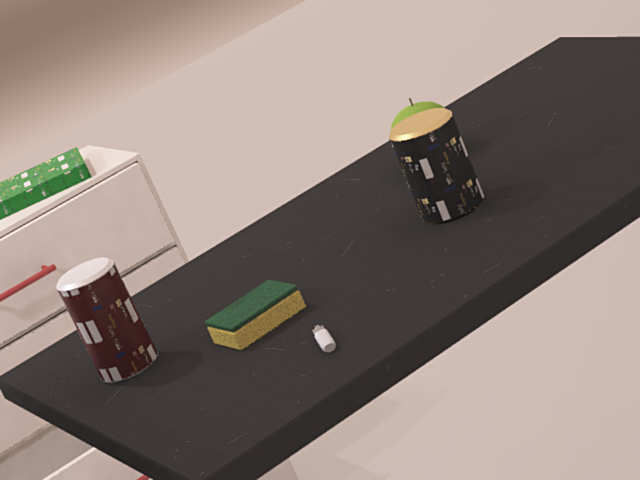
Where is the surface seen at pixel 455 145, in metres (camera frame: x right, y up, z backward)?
(0.146, 0.102, -1.762)

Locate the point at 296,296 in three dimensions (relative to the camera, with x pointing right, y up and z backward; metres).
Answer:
(-0.025, -0.059, -1.712)

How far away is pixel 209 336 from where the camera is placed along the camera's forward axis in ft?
5.756

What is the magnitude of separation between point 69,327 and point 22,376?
91.2 centimetres

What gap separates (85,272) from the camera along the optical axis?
171.2cm

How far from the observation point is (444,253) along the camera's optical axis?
1.707 metres

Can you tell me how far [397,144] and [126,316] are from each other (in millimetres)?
344

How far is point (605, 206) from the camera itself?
5.421 ft

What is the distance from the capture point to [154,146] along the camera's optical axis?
5675mm

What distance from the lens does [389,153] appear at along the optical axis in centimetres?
208.9

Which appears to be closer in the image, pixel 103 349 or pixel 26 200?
pixel 103 349

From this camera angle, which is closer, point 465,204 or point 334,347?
point 334,347

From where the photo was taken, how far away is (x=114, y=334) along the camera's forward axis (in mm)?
1709

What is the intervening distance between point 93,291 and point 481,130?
582 millimetres

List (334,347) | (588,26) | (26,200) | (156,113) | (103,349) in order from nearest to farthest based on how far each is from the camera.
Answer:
(334,347) < (103,349) < (26,200) < (588,26) < (156,113)

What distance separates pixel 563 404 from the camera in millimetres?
2870

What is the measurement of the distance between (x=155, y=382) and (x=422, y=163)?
36.9cm
